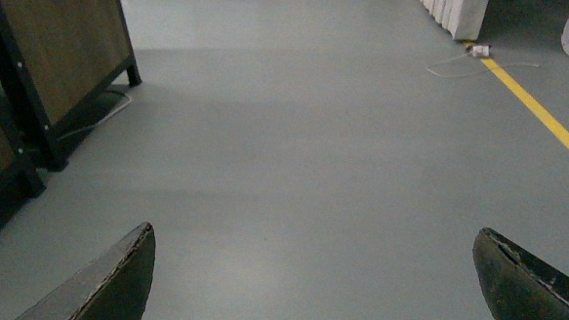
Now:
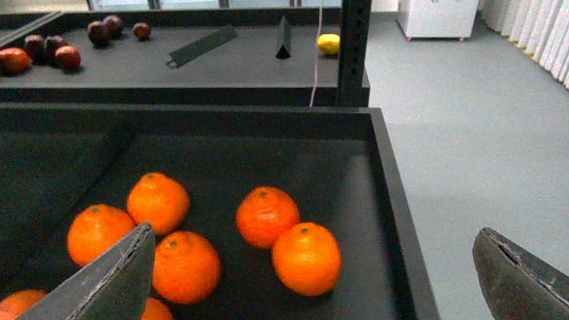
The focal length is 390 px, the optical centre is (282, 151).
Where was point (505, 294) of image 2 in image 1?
on the gripper
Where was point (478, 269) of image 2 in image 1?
on the gripper
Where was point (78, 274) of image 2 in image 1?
on the gripper
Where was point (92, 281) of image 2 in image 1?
on the gripper
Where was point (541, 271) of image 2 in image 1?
on the gripper
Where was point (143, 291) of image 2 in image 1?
on the gripper
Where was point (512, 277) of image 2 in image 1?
on the gripper
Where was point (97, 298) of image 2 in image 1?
on the gripper
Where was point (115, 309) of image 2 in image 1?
on the gripper
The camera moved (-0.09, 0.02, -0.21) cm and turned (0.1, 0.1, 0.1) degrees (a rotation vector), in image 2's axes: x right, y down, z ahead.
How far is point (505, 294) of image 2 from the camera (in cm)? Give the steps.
Match in image 1: it moves with the camera, so can't triangulate
Estimated depth ≈ 8.7 cm
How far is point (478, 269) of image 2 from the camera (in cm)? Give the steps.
Match in image 1: it moves with the camera, so can't triangulate
Estimated depth ≈ 9.9 cm
